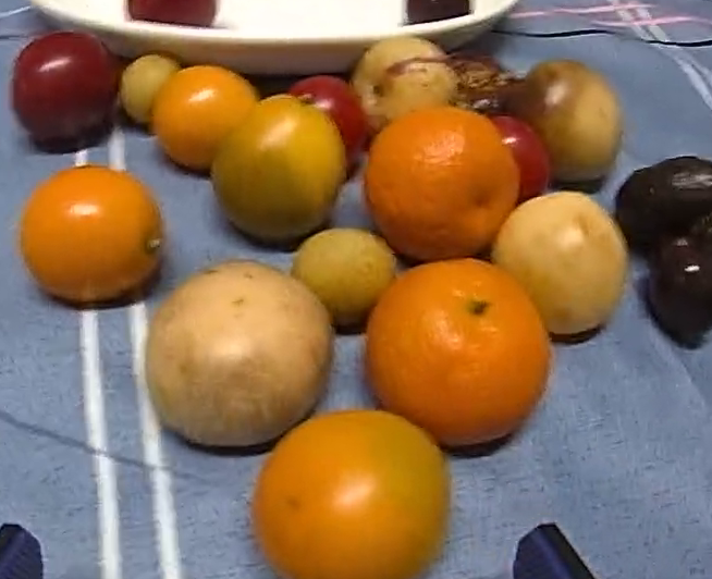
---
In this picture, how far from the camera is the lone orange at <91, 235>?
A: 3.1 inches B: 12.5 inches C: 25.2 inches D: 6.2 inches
D
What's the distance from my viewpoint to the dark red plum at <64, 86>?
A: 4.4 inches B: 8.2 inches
B
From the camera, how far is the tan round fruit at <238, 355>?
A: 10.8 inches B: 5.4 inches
B
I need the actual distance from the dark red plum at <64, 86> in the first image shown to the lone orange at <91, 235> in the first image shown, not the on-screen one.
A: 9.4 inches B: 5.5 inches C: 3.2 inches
C
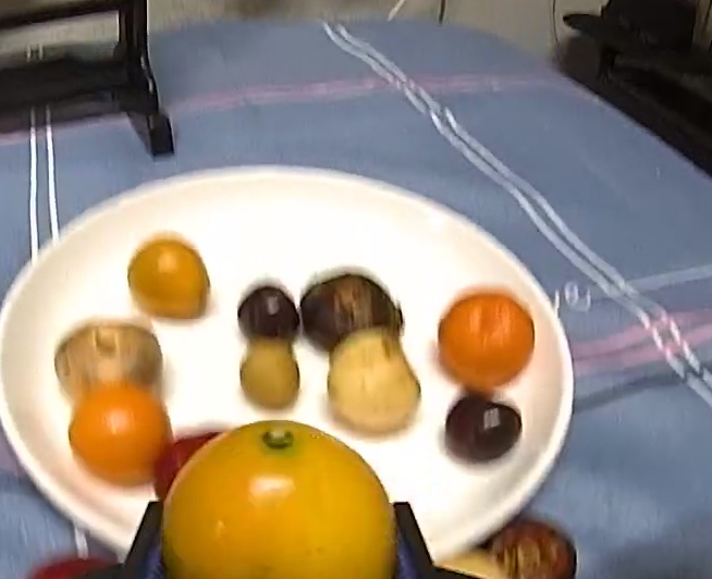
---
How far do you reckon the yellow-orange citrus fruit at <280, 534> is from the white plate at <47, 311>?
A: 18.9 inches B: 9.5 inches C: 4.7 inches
B
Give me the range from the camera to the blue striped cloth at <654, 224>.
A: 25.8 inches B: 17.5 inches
B
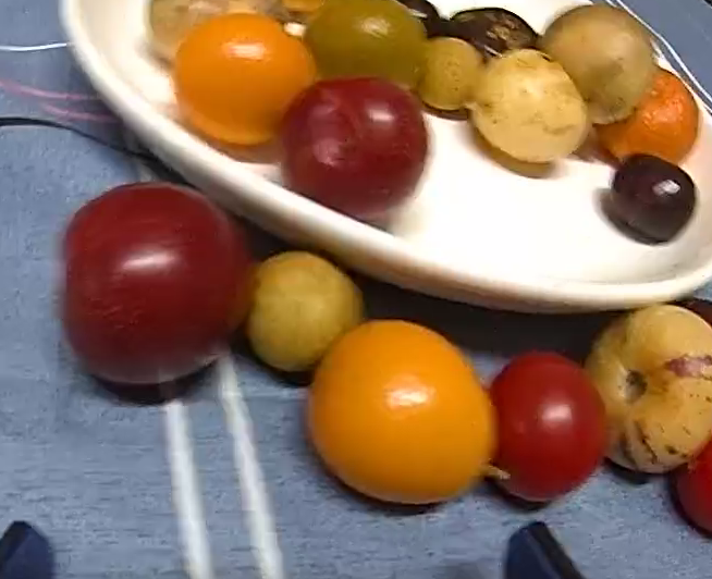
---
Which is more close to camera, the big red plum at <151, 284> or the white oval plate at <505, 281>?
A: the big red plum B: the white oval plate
A
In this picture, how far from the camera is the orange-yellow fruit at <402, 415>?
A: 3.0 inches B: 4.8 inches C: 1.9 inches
B
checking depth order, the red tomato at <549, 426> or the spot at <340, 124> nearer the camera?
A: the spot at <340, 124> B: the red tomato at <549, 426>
B
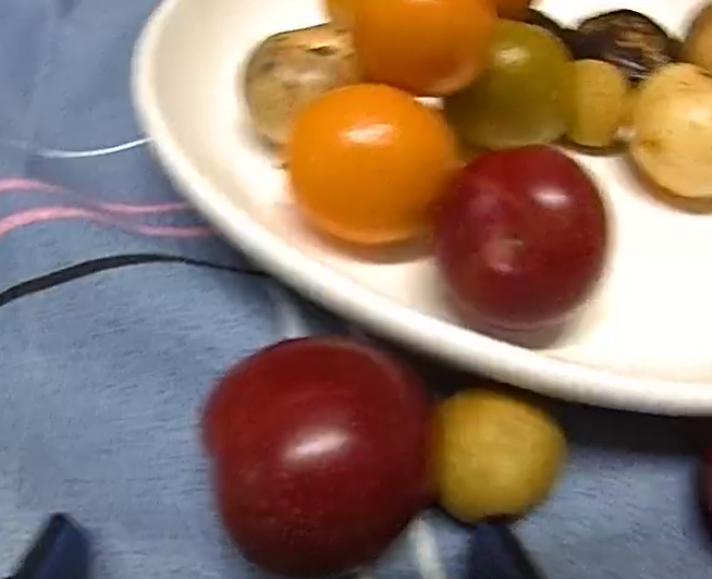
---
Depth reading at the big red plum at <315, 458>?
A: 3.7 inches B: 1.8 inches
A
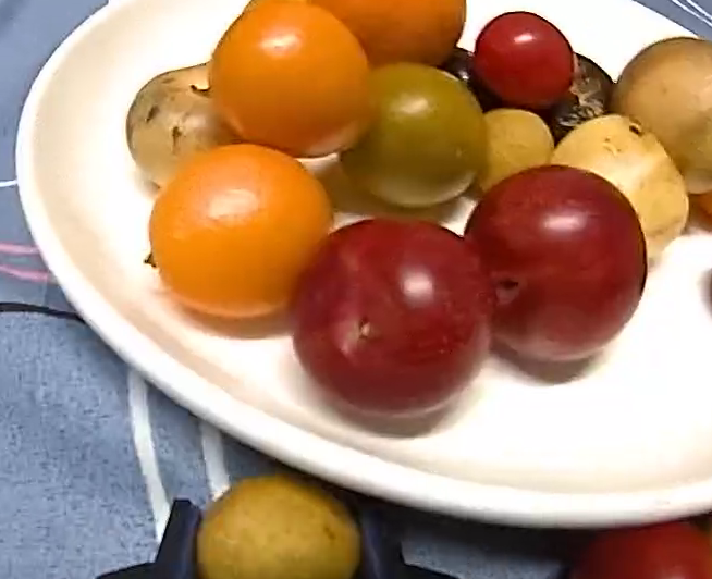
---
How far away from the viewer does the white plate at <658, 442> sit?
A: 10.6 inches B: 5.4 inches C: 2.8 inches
B
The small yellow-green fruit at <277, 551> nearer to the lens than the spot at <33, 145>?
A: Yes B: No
A
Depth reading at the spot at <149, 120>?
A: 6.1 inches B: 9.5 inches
A
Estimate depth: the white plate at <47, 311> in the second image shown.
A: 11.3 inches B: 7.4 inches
A
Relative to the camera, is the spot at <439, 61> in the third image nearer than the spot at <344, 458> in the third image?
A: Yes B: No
B
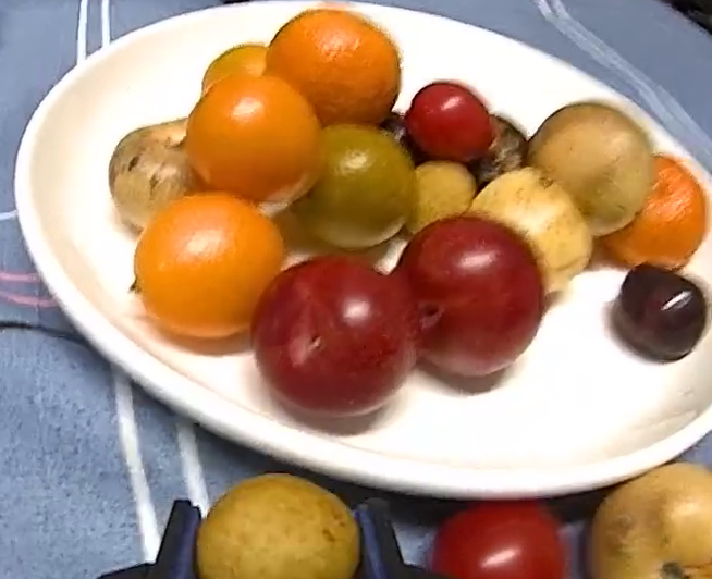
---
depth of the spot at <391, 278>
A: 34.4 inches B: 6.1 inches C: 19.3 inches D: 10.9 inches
B
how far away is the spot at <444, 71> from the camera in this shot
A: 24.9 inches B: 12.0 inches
B
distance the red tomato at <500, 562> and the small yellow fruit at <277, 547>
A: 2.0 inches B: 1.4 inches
A
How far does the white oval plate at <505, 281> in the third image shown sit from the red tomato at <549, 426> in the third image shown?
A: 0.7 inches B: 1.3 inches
B
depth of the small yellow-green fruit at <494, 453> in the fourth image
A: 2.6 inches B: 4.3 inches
B
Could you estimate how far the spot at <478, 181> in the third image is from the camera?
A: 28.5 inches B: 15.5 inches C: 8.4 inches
C
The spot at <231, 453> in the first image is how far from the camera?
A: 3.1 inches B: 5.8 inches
B
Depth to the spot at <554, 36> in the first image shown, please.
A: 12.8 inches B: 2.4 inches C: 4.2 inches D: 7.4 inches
A
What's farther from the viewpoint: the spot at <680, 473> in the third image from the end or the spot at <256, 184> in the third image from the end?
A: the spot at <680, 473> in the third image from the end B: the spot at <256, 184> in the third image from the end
B
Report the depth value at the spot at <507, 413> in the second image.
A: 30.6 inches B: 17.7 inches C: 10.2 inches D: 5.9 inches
C
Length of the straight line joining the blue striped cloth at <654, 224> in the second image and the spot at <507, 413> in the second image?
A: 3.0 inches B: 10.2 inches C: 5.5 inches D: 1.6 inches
B
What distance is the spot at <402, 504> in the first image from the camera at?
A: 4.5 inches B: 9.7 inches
A
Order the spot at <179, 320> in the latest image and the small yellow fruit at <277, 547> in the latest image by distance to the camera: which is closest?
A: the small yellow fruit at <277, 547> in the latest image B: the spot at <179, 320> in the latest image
A
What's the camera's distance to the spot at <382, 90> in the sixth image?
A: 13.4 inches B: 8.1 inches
B
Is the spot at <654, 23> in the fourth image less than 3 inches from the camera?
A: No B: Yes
A
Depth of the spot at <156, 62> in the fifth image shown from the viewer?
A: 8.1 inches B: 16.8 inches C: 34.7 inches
A
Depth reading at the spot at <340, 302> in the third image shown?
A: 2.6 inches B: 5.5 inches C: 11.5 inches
B
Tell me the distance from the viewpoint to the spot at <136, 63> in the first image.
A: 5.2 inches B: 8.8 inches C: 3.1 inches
B
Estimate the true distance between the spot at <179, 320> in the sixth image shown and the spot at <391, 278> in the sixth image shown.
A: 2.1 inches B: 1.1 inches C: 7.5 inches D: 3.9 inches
A
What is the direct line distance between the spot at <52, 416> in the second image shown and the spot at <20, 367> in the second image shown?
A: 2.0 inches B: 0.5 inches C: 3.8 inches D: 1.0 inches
D
